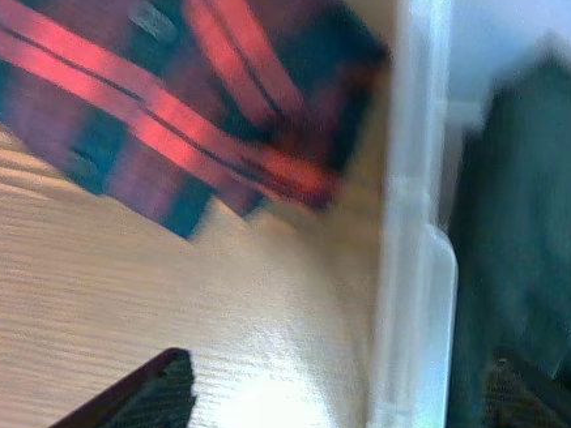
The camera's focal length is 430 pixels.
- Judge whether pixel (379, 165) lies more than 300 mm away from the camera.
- no
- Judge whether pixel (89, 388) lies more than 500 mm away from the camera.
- no
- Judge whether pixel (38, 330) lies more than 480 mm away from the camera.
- no
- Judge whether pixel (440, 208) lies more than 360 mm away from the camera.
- no
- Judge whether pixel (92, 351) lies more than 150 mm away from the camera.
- yes
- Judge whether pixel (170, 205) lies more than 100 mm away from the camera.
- yes
